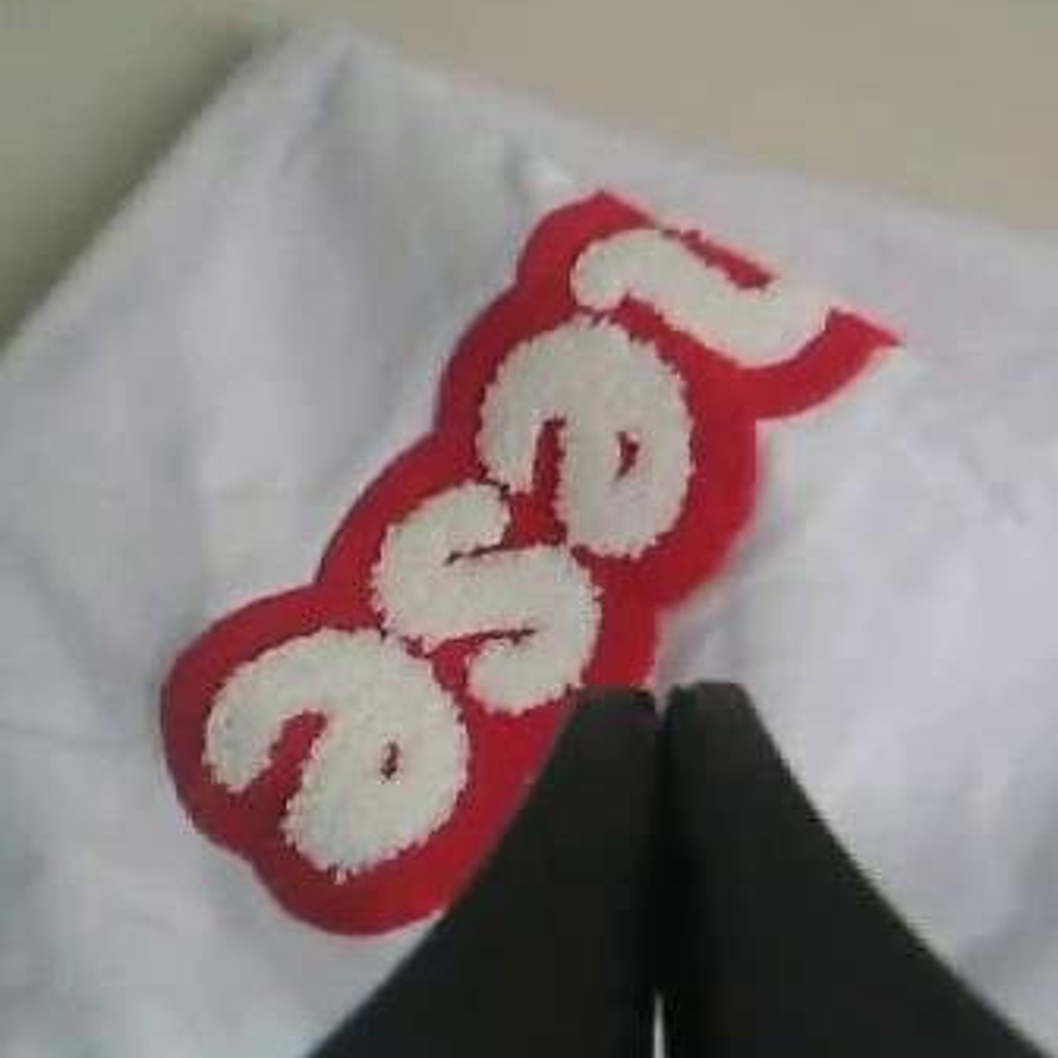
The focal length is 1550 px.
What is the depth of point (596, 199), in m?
0.335
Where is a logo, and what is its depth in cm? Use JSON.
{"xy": [363, 716], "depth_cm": 28.0}
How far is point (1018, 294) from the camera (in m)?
0.336
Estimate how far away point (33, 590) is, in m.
0.292
